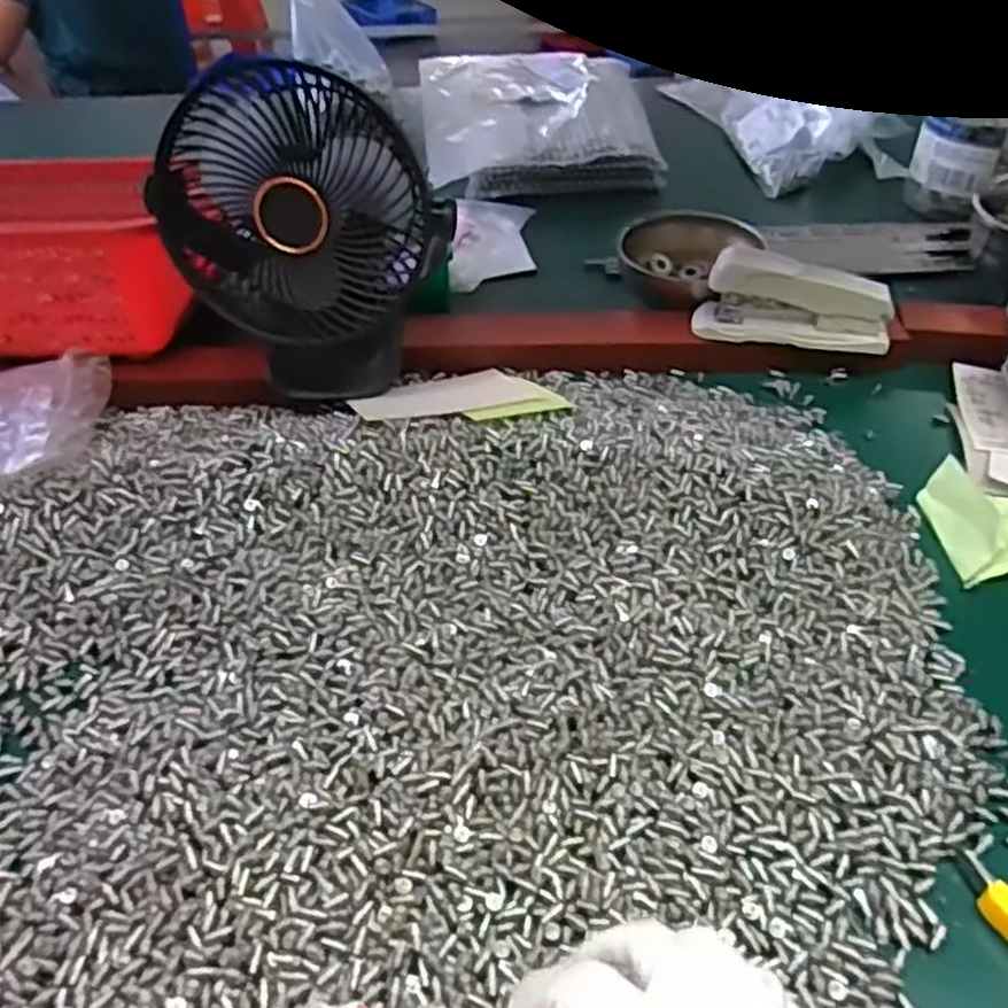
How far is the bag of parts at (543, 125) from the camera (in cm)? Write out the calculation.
Edge pixels: (424, 129), (648, 118)
Real span ≈ 23.5 cm
Span in the image = √((648 - 424)² + (129 - 118)²) = 224 px
Focal length ≈ 840 px
Depth = focal length × real span / span in the image = 840 × 23.5 / 224 = 88.1 cm
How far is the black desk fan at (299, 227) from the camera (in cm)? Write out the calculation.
Edge pixels: (172, 111), (398, 374)
Real span ≈ 20.8 cm
Span in the image = √((398 - 172)² + (374 - 111)²) = 347 px
Depth = focal length × real span / span in the image = 840 × 20.8 / 347 = 50.4 cm
